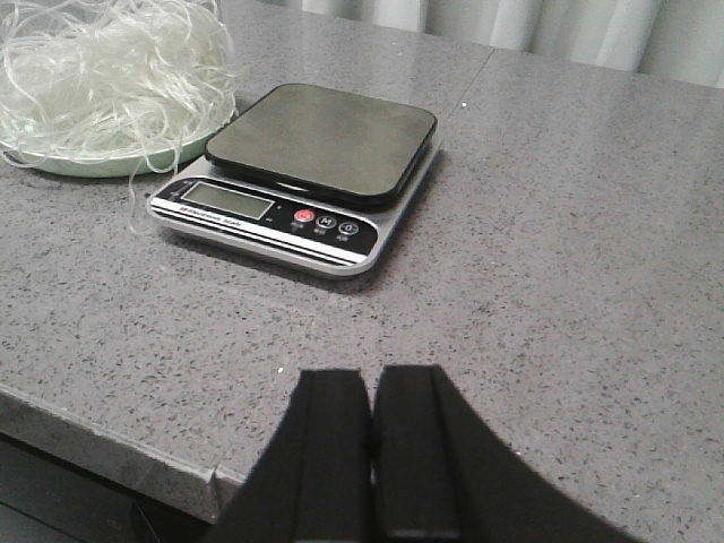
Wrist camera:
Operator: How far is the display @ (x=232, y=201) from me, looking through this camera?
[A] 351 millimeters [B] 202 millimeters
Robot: A
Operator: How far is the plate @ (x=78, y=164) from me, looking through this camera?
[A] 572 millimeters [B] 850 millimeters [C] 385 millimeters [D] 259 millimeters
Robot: C
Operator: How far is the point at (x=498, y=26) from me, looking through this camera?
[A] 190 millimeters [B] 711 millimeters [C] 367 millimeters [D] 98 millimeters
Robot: B
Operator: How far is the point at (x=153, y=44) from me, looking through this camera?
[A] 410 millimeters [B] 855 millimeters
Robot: A
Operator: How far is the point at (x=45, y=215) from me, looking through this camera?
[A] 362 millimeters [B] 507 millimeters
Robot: A
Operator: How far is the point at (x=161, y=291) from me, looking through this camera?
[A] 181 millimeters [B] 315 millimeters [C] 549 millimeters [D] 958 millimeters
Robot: B
